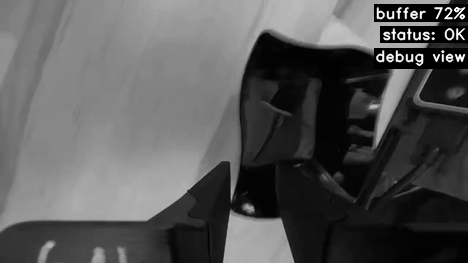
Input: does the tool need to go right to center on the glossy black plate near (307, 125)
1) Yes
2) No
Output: 1
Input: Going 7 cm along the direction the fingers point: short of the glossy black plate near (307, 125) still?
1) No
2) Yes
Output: 1
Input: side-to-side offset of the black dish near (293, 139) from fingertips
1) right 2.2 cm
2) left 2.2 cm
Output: 1
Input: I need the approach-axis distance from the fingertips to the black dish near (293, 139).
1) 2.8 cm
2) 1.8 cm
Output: 1
